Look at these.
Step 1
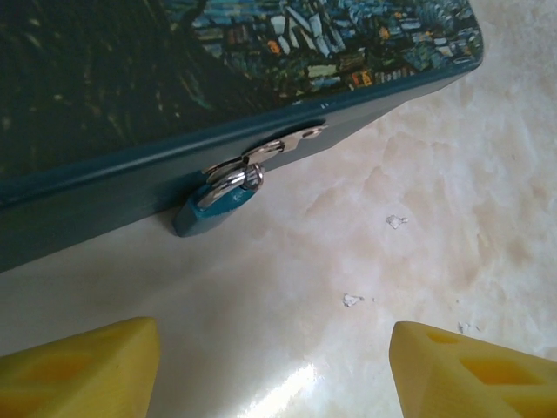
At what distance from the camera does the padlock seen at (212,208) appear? 104 millimetres
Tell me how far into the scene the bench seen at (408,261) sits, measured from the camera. 179 millimetres
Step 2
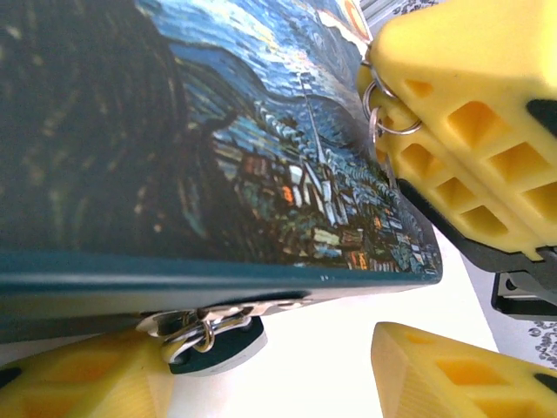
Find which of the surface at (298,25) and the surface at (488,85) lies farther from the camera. the surface at (298,25)
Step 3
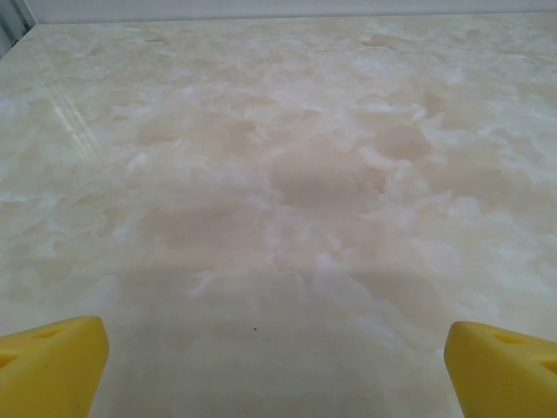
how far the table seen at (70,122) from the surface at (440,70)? 303 millimetres
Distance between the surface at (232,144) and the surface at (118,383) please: 156 millimetres
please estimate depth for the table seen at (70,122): 260 millimetres
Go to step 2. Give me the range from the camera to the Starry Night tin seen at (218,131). 50 millimetres
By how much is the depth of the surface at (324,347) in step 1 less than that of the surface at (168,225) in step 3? 52 millimetres
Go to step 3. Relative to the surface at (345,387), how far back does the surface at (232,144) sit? 96 millimetres
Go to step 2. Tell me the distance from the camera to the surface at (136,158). 39 millimetres
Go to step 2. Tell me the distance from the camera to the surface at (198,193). 45 millimetres
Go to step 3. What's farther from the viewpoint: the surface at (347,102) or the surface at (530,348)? the surface at (347,102)
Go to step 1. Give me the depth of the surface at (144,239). 118 millimetres
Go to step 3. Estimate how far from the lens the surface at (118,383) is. 144 millimetres
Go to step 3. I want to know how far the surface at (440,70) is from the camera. 287 millimetres
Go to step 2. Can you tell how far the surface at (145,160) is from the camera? 40 millimetres
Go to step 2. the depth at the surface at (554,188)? 77 millimetres
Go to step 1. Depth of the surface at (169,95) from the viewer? 53 millimetres
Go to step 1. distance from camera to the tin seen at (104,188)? 50 millimetres
